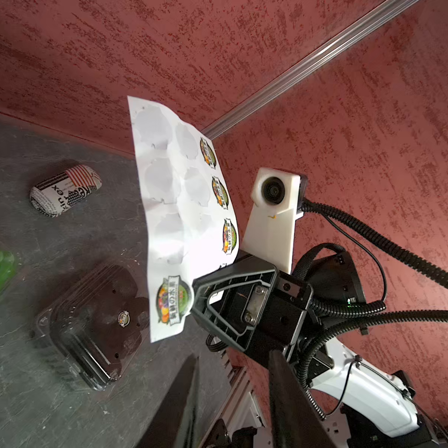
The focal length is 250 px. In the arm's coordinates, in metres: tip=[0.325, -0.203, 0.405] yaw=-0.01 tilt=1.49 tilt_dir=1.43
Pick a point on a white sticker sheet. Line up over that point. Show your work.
White sticker sheet: pixel (193, 243)
Going straight down, the gripper lands: left of the picture
Error right in the picture ≈ -0.021 m, after correcting for the viewing angle (in raw pixels, the point is right of the landing spot)
Error up in the picture ≈ 0.054 m
Picture right, in the arm's axes = (cos(yaw), sin(yaw)) = (cos(-0.01), sin(-0.01)) = (1.000, -0.010)
Picture up, in the arm's axes = (-sin(yaw), cos(yaw)) = (0.010, 1.000)
Move = error right · picture right + error up · picture up = -0.021 · (1.000, -0.010) + 0.054 · (0.010, 1.000) = (-0.020, 0.054) m
New position = tip + move = (0.325, -0.203) + (-0.020, 0.054) = (0.305, -0.149) m
Length of the move = √((-0.020)² + 0.054²) = 0.058 m
Lined up before the move (within 0.02 m)? 0.058 ≥ 0.02, so no
